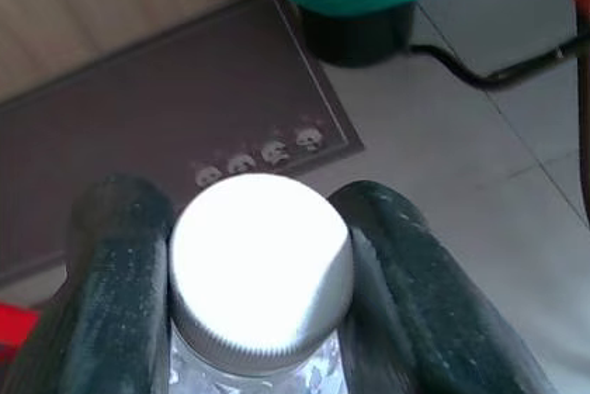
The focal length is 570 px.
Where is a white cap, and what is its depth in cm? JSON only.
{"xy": [260, 255], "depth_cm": 8.1}
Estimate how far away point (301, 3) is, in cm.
97.0
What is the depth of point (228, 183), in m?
0.09
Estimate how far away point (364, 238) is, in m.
0.08
